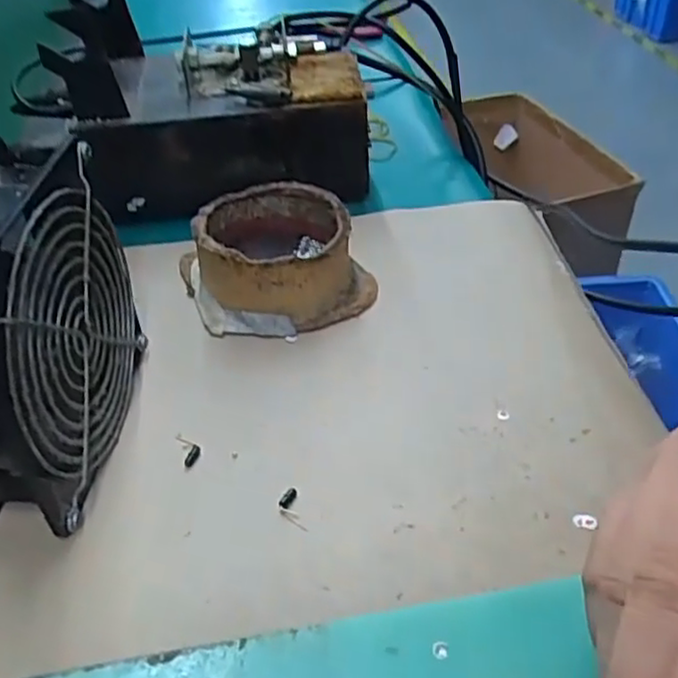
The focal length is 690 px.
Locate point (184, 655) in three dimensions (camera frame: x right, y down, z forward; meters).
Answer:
(-0.044, 0.089, 0.195)

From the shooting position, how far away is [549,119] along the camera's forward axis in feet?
4.73

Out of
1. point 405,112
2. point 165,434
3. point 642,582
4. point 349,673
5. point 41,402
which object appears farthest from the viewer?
point 405,112

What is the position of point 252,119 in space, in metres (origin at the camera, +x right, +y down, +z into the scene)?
(-0.053, -0.133, 0.420)

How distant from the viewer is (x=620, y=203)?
44.38 inches

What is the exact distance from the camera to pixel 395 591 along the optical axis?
25.5 cm

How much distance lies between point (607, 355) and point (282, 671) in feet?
0.78

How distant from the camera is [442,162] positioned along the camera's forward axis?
51.4 cm

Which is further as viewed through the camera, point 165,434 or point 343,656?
point 165,434

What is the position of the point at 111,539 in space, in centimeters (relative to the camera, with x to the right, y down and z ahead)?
(-9.1, 8.0, 27.8)

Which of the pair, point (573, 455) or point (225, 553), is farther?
point (573, 455)

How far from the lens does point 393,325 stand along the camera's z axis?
1.207 ft

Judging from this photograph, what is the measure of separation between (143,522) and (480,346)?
0.613 ft

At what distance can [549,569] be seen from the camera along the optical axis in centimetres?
25.8

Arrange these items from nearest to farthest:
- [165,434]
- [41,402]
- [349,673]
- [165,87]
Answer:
[349,673]
[41,402]
[165,434]
[165,87]

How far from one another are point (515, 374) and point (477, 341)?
0.03 m

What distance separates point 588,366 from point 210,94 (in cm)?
27.8

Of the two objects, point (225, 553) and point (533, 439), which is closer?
point (225, 553)

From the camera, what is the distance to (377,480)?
0.950 feet

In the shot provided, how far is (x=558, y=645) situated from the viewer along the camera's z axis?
205 millimetres

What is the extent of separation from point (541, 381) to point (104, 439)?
0.21 metres

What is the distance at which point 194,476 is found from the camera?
0.30 meters

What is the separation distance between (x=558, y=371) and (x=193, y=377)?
18.3 centimetres
